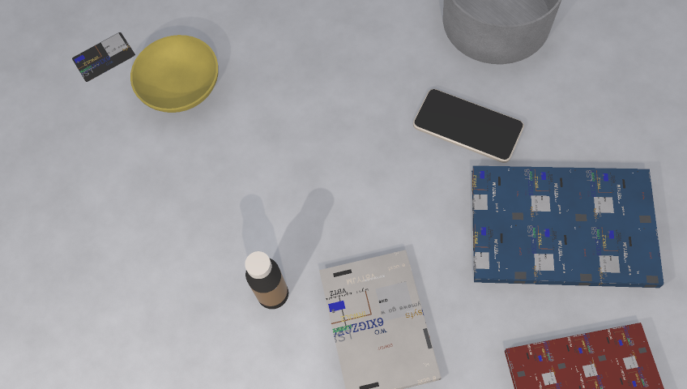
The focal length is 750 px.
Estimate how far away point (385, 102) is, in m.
1.110
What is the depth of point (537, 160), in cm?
105.7
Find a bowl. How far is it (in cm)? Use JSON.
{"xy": [174, 74], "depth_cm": 114.7}
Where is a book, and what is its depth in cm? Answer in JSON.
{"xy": [565, 227], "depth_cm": 99.8}
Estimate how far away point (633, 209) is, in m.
1.002
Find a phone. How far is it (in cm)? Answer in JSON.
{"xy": [468, 125], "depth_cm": 107.7}
